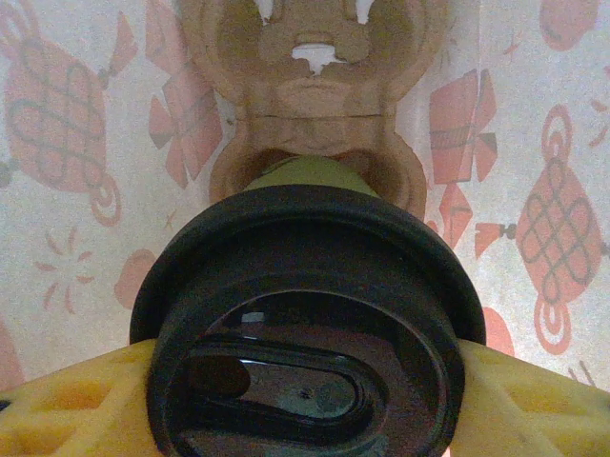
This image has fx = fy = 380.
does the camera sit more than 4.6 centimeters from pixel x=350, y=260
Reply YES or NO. YES
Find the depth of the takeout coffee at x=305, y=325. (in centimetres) It's 7.4 centimeters away.
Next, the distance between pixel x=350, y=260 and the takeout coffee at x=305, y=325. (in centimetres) Estimated: 1.6 centimeters.
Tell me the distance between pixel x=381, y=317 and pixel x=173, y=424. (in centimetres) Best guess: 4.9 centimeters.
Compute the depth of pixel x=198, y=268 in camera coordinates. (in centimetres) Maybe 8.0 centimeters.
